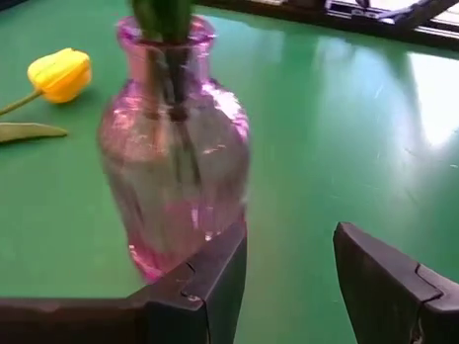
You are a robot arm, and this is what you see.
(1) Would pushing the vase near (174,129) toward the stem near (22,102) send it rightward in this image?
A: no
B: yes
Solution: A
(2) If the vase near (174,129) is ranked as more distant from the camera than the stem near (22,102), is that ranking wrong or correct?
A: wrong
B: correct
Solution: A
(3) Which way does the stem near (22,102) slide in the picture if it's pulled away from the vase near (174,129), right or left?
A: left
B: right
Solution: A
